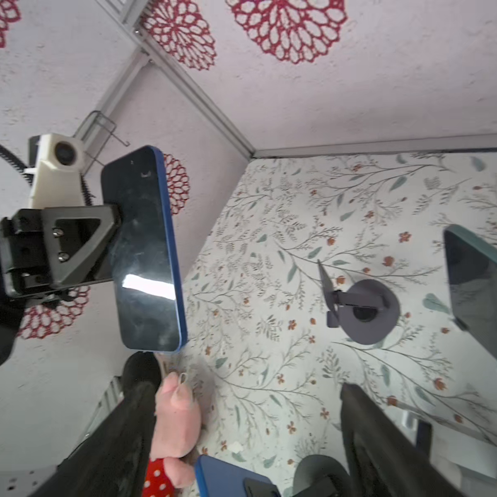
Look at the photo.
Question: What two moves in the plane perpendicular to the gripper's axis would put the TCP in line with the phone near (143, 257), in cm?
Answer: 7.8cm to the left, 2.1cm down.

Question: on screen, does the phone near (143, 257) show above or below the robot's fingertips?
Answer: Above.

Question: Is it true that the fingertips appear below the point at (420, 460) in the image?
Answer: No.

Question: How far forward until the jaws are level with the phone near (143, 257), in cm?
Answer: 12.7cm.

